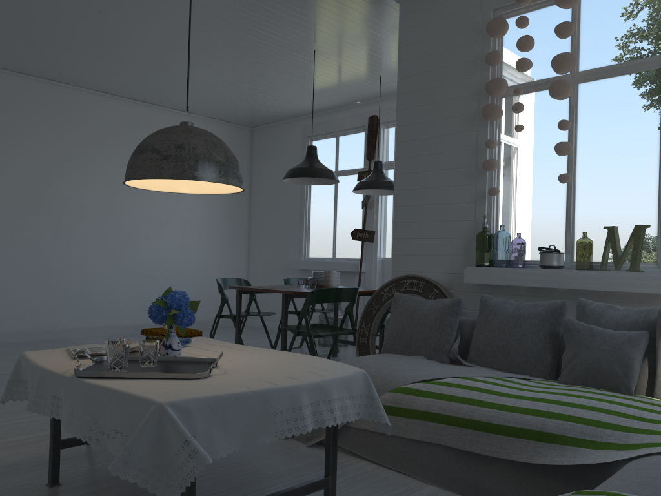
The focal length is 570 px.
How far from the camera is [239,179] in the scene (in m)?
2.87

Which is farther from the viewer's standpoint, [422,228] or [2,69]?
[2,69]

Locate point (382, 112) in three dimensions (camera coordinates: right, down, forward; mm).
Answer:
(767, -2149, 8447)

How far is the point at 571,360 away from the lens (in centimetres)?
344

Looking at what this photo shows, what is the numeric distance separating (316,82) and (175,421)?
21.4 feet

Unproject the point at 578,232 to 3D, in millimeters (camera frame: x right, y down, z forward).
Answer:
(1813, -187, 4182)

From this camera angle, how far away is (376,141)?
27.8 ft

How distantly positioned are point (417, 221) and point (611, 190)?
1624 millimetres

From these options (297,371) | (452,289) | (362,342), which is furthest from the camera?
(362,342)

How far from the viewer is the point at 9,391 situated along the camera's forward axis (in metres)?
2.92

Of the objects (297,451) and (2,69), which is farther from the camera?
(2,69)

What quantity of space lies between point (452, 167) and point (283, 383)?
9.92 ft

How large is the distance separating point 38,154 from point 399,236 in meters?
5.61

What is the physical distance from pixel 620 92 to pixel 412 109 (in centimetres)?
176

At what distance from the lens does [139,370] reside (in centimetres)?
257

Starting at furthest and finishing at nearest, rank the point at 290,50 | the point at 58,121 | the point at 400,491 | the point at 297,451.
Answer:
the point at 58,121
the point at 290,50
the point at 297,451
the point at 400,491

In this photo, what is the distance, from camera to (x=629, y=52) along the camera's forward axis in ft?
13.0

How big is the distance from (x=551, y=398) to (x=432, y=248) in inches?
83.8

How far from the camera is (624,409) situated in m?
2.84

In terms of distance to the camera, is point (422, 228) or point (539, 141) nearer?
point (539, 141)

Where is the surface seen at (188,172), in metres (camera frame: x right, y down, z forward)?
(-0.66, -0.39, 2.64)

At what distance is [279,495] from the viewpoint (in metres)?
2.45

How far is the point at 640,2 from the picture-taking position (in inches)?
155
